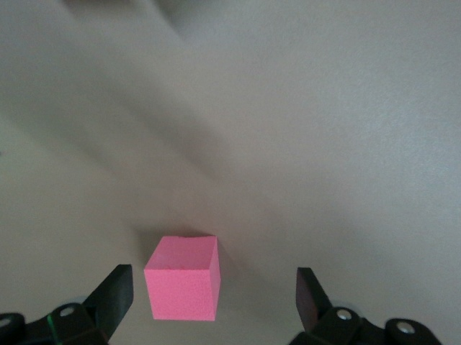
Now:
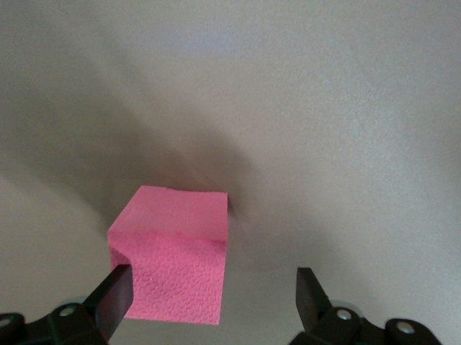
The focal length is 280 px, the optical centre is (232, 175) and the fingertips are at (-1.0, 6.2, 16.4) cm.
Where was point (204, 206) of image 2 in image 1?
[200, 248]
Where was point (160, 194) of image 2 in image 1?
[174, 241]
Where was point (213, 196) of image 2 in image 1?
[206, 239]
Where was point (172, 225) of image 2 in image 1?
[179, 262]
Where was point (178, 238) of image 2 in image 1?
[182, 270]
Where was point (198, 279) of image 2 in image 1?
[197, 293]
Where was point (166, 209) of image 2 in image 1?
[176, 251]
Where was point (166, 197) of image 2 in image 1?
[177, 243]
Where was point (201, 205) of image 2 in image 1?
[199, 247]
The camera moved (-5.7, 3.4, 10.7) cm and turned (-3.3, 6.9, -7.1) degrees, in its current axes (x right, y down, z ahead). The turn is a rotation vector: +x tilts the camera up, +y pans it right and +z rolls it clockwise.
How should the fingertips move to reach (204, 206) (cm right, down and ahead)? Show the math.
Match in image 1: (200, 248)
Lens distortion: small
Corrected for the turn = (200, 248) rotated by (3.3, -6.9, 7.1) degrees = (158, 226)
Disparity in x = 158 − 204 = -46 px
Pixels from centre = 158 − 232 = -74 px
Depth = (focal length × move right − pixels from centre × move ahead) / disparity = (280 × (-5.7) − (-74) × 10.7) / (-46) = (-1596 − (-791.8)) / (-46) = -804.2 / (-46) = 17.5 cm
Right of the camera = (x − centre x) × depth / focal length = (204 − 232) × 17.5 / 280 = -1.8 cm
Down from the camera = (y − centre y) × depth / focal length = (206 − 175) × 17.5 / 280 = 1.9 cm
Offset = (right, down, depth) − fingertips = (-1.8, 1.9, 17.5) − (-1.0, 6.2, 16.4) = (-0.8, -4.3, 1.1) cm
Is that point where the fingertips would close? no
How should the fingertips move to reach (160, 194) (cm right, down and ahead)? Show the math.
Match in image 1: (174, 241)
Lens distortion: small
Corrected for the turn = (174, 241) rotated by (3.3, -6.9, 7.1) degrees = (132, 216)
Disparity in x = 132 − 160 = -28 px
Pixels from centre = 132 − 232 = -100 px
Depth = (focal length × move right − pixels from centre × move ahead) / disparity = (280 × (-5.7) − (-100) × 10.7) / (-28) = (-1596 − (-1070)) / (-28) = -526 / (-28) = 18.8 cm
Right of the camera = (x − centre x) × depth / focal length = (160 − 232) × 18.8 / 280 = -4.8 cm
Down from the camera = (y − centre y) × depth / focal length = (194 − 175) × 18.8 / 280 = 1.3 cm
Offset = (right, down, depth) − fingertips = (-4.8, 1.3, 18.8) − (-1.0, 6.2, 16.4) = (-3.8, -4.9, 2.4) cm
Is that point where the fingertips would close? no
